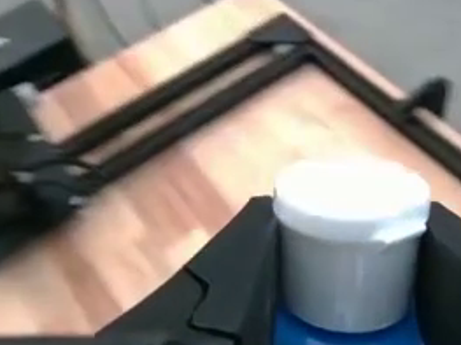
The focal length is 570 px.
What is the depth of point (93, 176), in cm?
58.8
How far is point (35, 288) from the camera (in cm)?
52.6
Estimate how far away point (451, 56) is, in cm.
189.8
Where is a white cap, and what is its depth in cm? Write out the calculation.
Position in the image: (351, 205)
Endpoints: (352, 158), (352, 331)
Apparent size = 331 - 158 = 173 px
Actual size ~ 3.0 cm
Depth = focal length * actual size / apparent size = 570 * 3.0 / 173 = 9.9 cm
